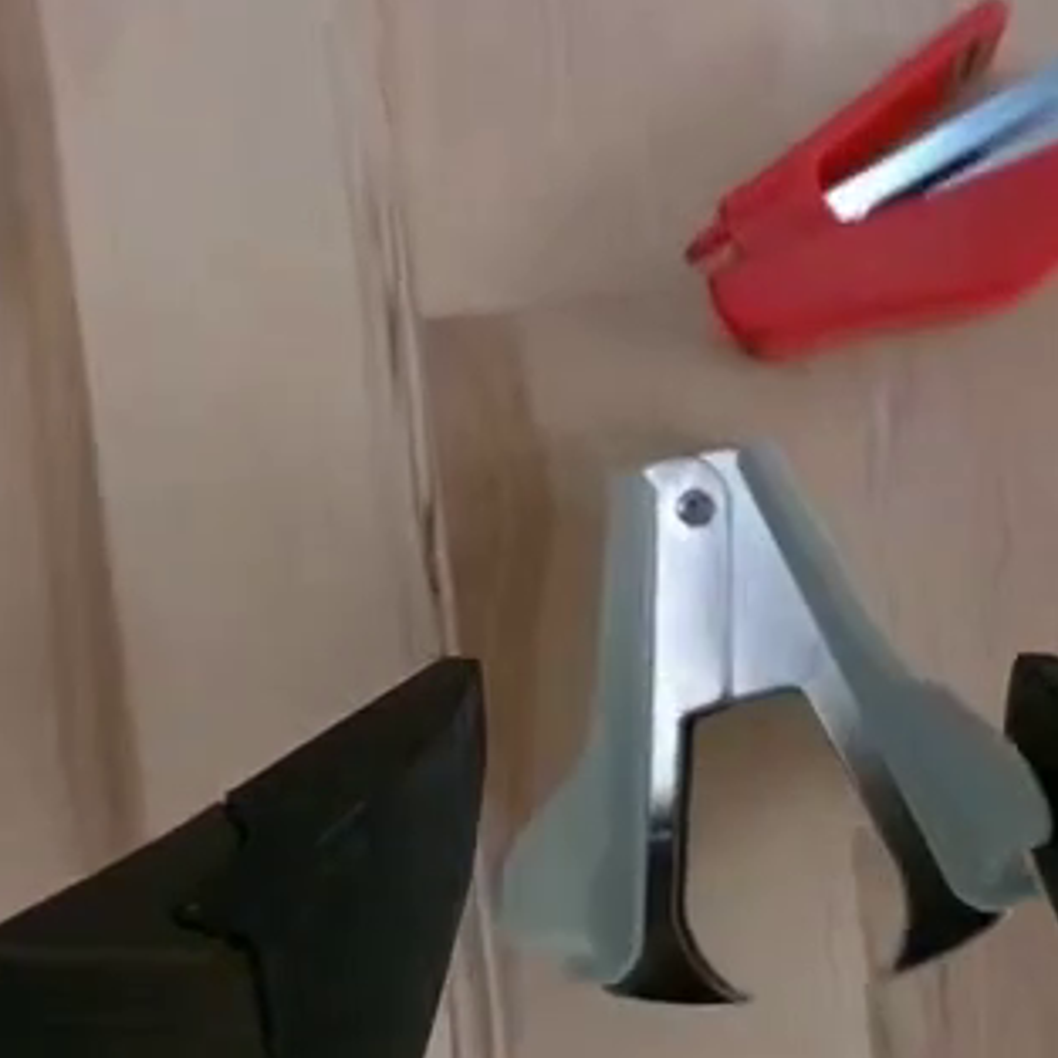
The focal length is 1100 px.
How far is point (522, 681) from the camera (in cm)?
13.0
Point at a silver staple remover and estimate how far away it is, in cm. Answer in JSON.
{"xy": [701, 620], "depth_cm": 10.0}
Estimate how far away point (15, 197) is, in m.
0.135
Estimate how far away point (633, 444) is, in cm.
12.6
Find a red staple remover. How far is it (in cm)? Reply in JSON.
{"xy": [914, 190], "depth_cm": 10.6}
